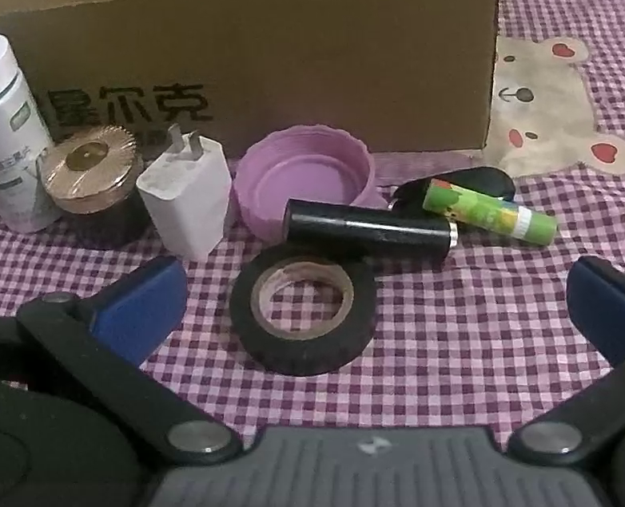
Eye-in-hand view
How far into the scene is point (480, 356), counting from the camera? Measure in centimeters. approximately 26.3 centimetres
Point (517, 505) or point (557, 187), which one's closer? point (517, 505)
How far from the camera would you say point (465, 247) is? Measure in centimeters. approximately 30.4 centimetres
